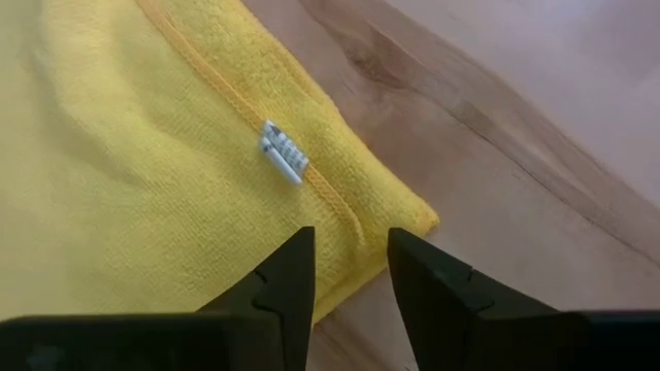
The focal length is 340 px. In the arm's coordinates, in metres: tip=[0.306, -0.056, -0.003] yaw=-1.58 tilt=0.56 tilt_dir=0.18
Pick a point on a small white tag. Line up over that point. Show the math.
Small white tag: at (284, 152)
Spot straight below the gripper: (361, 241)
Gap right in the image ≈ -0.026 m
Gap up in the image ≈ 0.030 m
Image right, in the arm's axes = (cos(yaw), sin(yaw)) = (cos(-1.58), sin(-1.58)) = (-0.009, -1.000)
Image up, in the arm's axes = (-sin(yaw), cos(yaw)) = (1.000, -0.009)
Move = gap right * image right + gap up * image up = -0.026 * (-0.009, -1.000) + 0.030 * (1.000, -0.009) = (0.030, 0.026) m
Target = tip + move = (0.306, -0.056) + (0.030, 0.026) = (0.336, -0.030) m
Distance to move = sqrt(0.030^2 + 0.026^2) = 0.040 m
Lined up before moving (within 0.02 m)? 0.040 >= 0.02, so no
